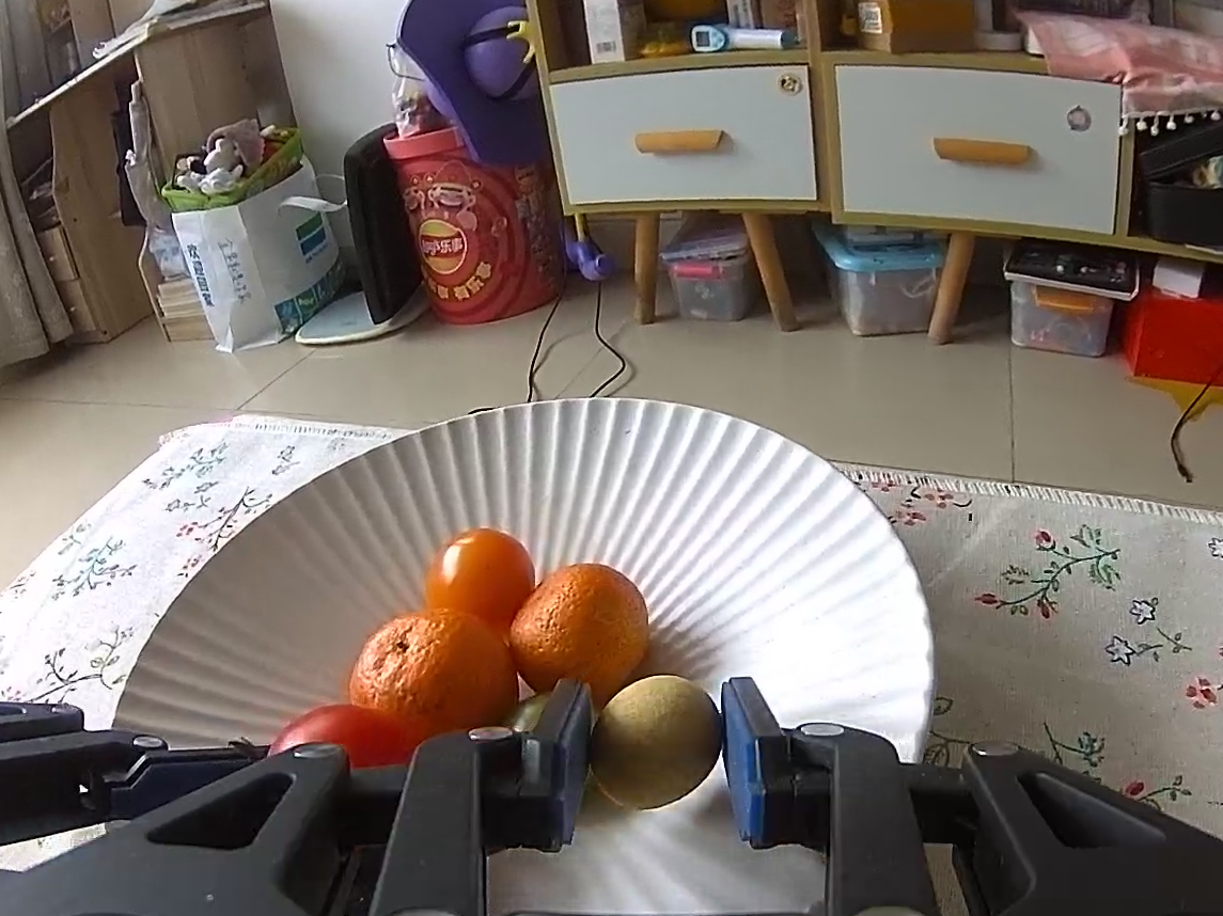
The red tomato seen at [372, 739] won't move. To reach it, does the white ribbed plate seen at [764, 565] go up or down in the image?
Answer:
down
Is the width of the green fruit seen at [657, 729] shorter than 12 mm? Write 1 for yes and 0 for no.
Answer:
0
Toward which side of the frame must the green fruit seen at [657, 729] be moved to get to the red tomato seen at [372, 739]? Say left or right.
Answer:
left
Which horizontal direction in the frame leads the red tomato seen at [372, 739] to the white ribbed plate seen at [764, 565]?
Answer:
right
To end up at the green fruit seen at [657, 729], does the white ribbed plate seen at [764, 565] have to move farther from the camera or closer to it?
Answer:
closer
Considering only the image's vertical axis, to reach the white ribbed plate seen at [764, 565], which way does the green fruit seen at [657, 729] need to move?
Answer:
up
